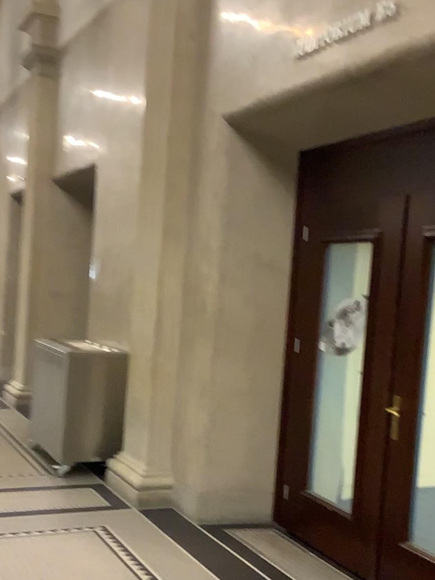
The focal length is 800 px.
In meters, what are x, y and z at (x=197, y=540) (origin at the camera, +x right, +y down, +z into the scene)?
(-0.13, 1.56, 4.91)

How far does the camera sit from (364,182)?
4776 mm

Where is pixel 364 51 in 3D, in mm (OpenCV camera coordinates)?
(716, -1154, 3893)

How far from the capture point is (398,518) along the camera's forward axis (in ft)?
14.0

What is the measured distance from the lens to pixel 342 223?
4.94 m

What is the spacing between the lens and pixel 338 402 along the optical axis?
16.0 ft

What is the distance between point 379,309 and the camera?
14.7 feet

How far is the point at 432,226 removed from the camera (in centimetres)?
416

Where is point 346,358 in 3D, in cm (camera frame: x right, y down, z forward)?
(79, 42, 485)

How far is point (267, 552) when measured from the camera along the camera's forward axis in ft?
15.7

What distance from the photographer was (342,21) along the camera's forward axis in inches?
162

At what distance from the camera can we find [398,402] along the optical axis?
14.0 ft
